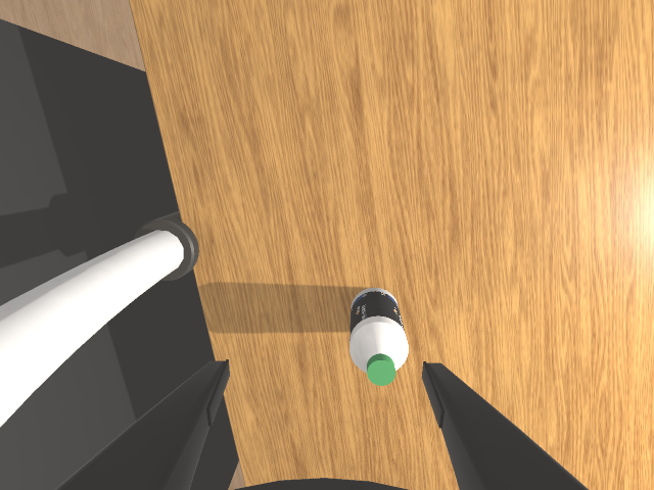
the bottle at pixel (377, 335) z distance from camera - 17.6 in.
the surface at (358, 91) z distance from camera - 20.2 in.
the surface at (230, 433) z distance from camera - 49.9 in.
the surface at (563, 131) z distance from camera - 19.9 in.
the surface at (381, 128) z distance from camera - 20.5 in.
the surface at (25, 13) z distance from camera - 52.3 in.
